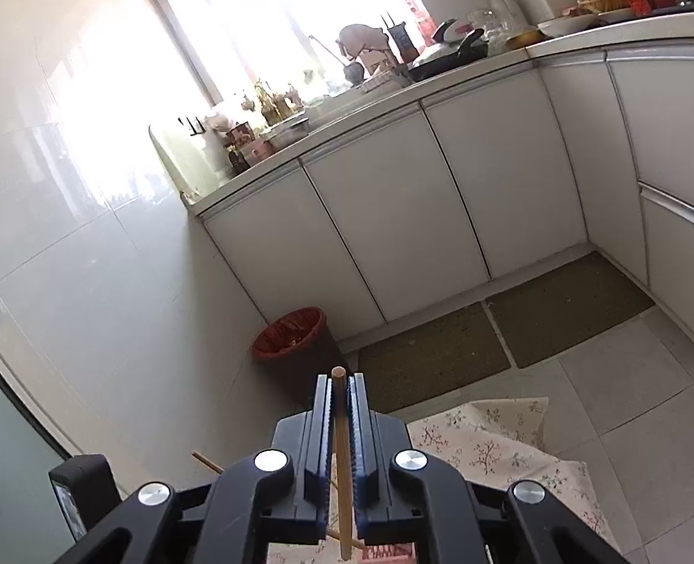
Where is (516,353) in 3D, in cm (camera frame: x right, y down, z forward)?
(50.6, 21.0, 102.8)

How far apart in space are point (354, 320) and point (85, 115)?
1.14m

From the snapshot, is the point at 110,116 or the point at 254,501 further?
the point at 110,116

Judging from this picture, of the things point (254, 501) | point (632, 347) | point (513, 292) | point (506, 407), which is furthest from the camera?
point (513, 292)

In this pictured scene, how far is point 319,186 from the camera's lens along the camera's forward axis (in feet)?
3.76

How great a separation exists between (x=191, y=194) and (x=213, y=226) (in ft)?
0.45

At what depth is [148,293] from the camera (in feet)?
2.84

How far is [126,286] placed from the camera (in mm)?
801

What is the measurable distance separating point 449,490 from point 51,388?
592 mm

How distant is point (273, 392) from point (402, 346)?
0.48 metres

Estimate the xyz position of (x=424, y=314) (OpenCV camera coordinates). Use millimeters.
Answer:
(280, 118, 1352)

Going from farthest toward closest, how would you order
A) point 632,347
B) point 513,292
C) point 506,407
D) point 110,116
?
point 513,292, point 110,116, point 632,347, point 506,407

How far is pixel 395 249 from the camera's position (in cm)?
122.6

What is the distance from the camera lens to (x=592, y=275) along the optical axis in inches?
44.08

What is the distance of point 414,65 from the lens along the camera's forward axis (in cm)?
114.6

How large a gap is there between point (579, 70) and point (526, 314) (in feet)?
2.56

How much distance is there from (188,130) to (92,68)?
1.686ft

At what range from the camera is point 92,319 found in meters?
0.67

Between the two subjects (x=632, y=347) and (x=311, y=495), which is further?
(x=632, y=347)

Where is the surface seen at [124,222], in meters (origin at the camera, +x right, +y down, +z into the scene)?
(-0.586, -0.160, 0.864)

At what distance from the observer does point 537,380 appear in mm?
910

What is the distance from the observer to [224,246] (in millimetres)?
1259

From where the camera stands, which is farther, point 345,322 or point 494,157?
point 345,322
